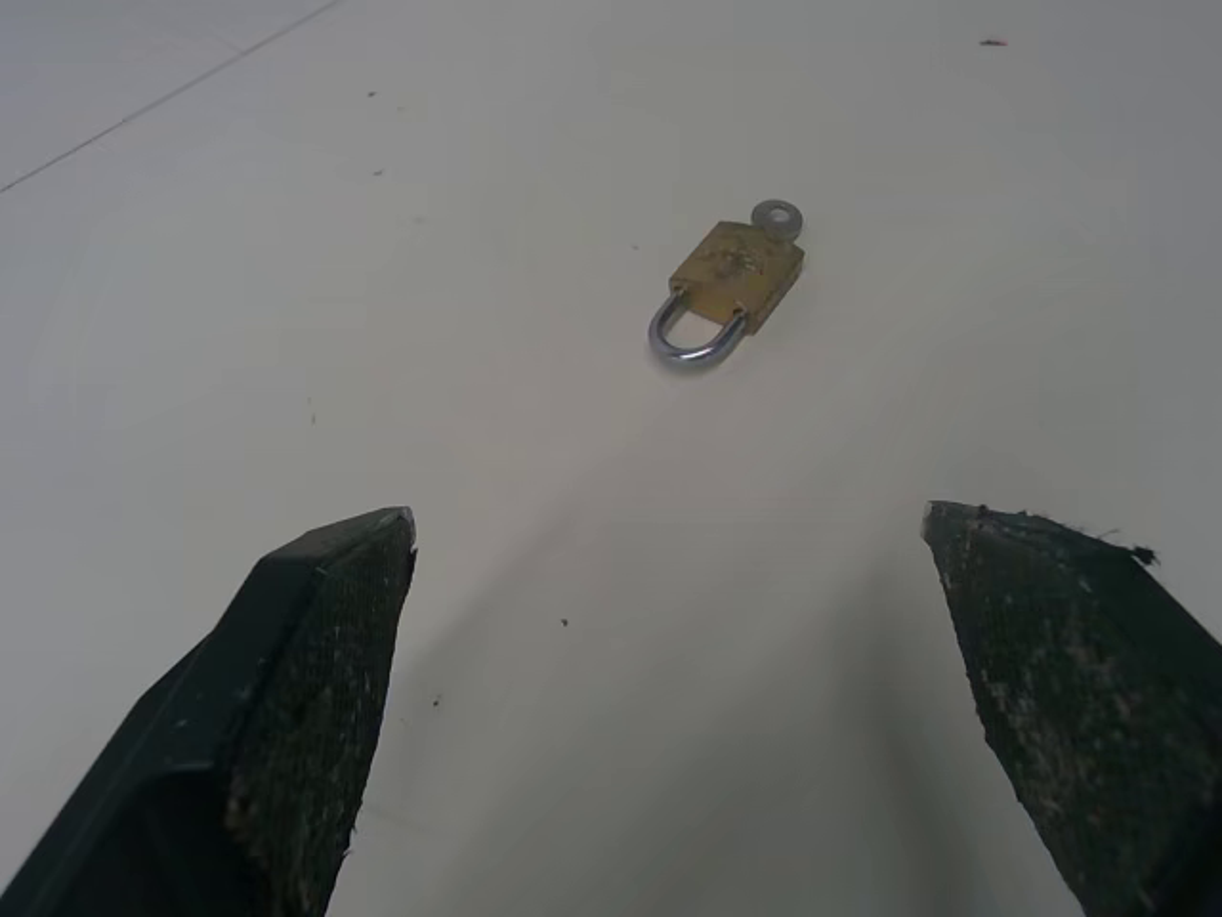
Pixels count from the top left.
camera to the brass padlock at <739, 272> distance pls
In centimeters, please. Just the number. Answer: 17.5
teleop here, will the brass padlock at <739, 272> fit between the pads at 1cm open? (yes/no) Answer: no
